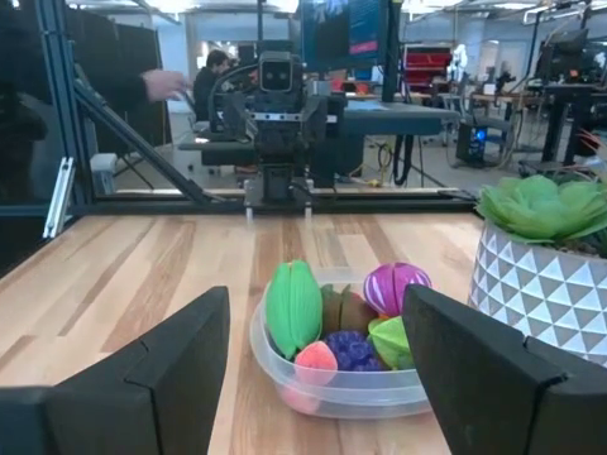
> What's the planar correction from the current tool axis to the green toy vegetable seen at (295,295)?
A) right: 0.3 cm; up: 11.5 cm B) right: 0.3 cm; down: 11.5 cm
B) right: 0.3 cm; down: 11.5 cm
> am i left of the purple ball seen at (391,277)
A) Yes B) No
A) Yes
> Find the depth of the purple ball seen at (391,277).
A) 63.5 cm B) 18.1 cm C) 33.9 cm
C) 33.9 cm
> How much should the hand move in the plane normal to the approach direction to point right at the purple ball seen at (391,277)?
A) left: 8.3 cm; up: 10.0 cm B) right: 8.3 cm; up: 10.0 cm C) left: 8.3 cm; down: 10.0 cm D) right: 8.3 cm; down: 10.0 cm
D) right: 8.3 cm; down: 10.0 cm
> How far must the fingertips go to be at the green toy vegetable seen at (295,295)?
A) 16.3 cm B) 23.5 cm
B) 23.5 cm
